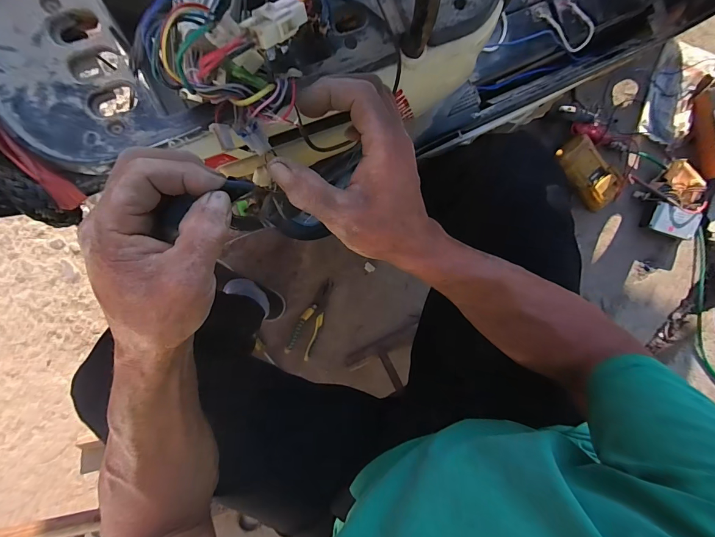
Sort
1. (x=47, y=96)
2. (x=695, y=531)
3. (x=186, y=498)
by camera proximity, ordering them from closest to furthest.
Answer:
(x=695, y=531)
(x=47, y=96)
(x=186, y=498)

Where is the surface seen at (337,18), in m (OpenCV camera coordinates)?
(-0.018, -0.221, 0.302)

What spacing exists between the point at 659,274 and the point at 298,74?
1.130 m

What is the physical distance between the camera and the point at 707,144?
0.892 m

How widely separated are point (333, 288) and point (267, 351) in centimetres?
22.1

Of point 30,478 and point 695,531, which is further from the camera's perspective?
point 30,478

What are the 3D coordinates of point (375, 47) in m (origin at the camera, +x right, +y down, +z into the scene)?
(0.016, -0.195, 0.302)

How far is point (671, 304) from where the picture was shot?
955mm

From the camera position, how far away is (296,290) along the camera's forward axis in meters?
0.845

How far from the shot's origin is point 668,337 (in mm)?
974

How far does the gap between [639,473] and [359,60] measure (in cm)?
37.6

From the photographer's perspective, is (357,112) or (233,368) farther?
(233,368)

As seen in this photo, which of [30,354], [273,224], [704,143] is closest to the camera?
[273,224]

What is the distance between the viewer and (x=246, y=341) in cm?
66.4

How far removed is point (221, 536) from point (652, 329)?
4.175 ft

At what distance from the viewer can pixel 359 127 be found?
225 millimetres

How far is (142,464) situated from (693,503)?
1.199 feet

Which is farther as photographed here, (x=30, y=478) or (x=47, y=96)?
(x=30, y=478)

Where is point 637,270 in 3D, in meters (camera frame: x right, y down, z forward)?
(0.766, 0.006, 0.936)

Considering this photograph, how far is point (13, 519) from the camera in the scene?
2.636 ft

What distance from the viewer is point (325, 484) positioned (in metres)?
0.625

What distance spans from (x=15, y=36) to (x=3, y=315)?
0.816 metres

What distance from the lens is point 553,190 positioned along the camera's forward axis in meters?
0.362
